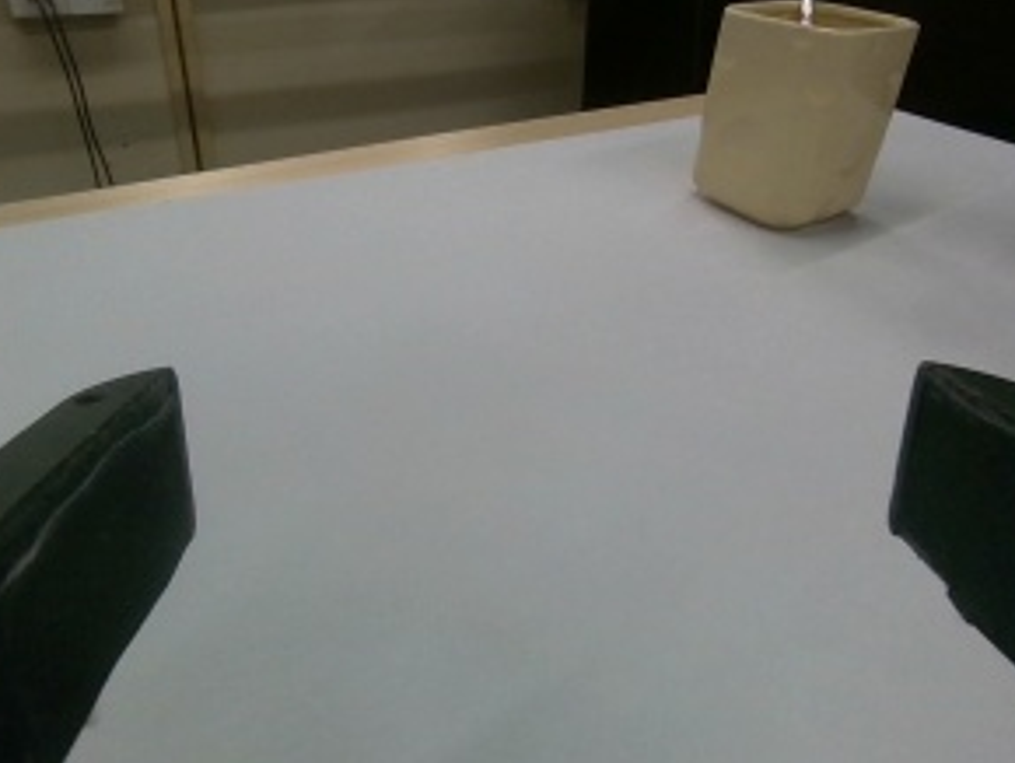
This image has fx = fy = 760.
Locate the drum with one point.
I can't tell, because I don't see any drum.
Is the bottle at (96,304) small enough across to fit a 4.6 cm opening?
The camera can't see the bottle from here.
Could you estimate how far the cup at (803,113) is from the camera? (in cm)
approx. 39.0 cm
